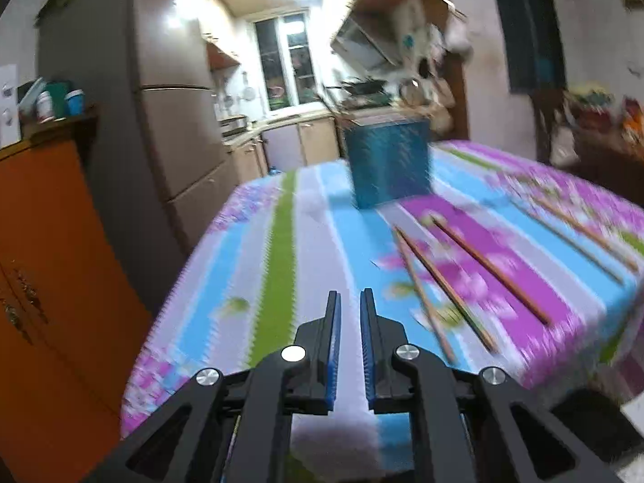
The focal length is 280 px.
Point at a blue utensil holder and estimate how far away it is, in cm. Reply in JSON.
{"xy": [388, 149], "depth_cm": 42.7}
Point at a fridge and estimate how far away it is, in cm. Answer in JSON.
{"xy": [159, 171], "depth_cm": 65.4}
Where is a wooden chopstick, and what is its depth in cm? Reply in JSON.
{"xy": [440, 225], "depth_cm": 37.9}
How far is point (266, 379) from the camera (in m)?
0.067
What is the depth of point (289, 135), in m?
2.903
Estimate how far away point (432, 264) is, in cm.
30.3
